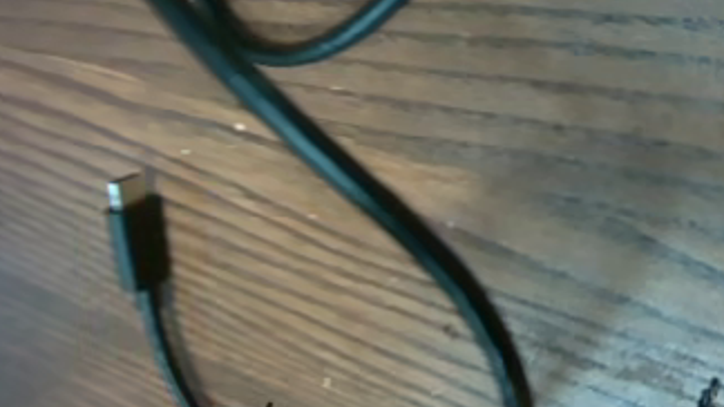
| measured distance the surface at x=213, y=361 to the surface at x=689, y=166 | 0.14 meters. |
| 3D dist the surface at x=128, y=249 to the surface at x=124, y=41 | 0.05 meters. |
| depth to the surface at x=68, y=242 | 0.22 meters. |
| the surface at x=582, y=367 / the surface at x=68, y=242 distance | 0.15 meters. |
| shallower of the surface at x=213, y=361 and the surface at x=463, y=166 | The surface at x=463, y=166. |
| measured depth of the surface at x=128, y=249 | 0.19 meters. |
